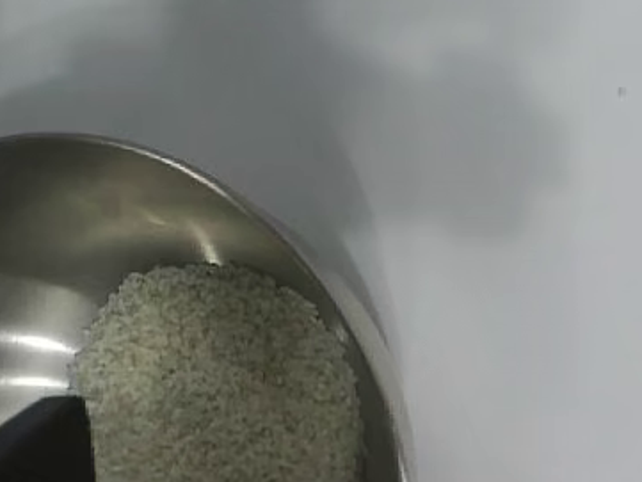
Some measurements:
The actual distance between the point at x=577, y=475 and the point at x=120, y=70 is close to 201 millimetres.
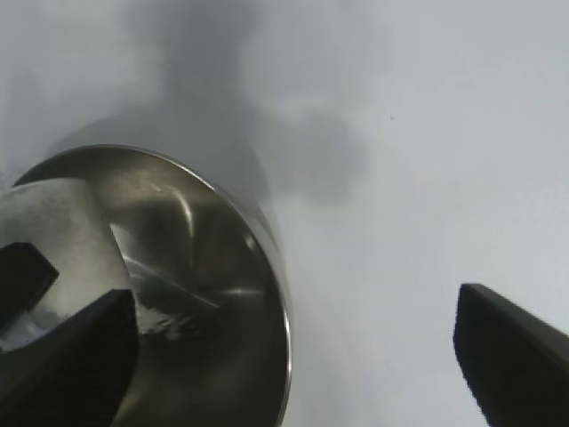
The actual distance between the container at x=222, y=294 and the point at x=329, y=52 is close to 163 millimetres.
